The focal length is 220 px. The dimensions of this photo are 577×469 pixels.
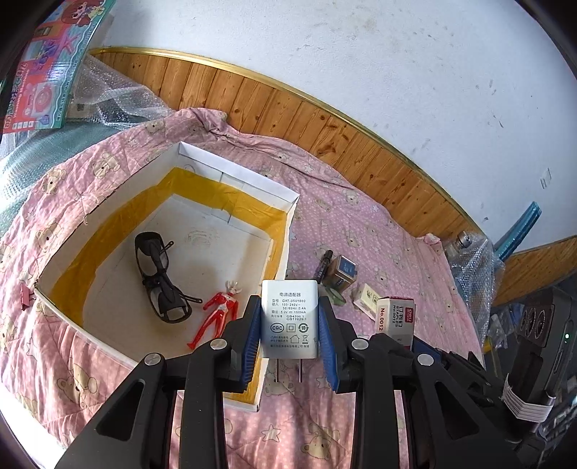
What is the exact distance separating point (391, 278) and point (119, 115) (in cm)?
90.4

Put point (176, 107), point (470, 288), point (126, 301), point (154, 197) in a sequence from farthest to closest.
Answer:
point (470, 288), point (176, 107), point (154, 197), point (126, 301)

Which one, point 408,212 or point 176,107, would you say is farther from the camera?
point 408,212

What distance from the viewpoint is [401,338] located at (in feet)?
0.50

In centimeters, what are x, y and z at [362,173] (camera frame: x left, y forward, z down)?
(-23.9, 66.6, -23.0)

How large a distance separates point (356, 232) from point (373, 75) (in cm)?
46.2

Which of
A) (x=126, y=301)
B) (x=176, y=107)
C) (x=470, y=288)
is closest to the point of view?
(x=126, y=301)

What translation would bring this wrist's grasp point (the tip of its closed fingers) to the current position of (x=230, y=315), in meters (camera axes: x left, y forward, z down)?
(0.080, 0.157, 0.064)

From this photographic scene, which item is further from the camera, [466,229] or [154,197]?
[466,229]

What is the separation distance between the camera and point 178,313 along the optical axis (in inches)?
9.75

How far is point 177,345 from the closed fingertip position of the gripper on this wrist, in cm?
19.6

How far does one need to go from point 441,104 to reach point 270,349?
0.76 metres

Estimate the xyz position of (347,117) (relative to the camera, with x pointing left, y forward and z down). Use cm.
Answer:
(-17.1, 55.2, -36.8)

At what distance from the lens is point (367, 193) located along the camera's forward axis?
2.334 ft

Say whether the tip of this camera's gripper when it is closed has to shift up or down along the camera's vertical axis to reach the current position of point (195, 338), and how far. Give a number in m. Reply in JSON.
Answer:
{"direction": "down", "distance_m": 0.086}

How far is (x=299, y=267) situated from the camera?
41.9cm

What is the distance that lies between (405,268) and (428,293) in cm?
11.9

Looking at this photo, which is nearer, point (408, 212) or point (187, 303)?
point (187, 303)

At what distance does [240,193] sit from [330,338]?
31.7 centimetres

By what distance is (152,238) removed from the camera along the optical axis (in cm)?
28.4

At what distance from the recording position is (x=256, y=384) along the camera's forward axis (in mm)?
154

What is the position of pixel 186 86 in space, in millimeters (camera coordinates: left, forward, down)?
(316, 505, -490)

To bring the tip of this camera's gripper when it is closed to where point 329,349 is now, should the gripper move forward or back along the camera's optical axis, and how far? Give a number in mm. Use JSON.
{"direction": "back", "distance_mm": 52}

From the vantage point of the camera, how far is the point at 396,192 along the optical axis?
692 millimetres

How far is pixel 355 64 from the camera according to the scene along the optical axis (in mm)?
437

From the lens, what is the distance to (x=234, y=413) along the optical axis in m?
0.21

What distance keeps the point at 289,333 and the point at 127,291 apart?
25.9cm
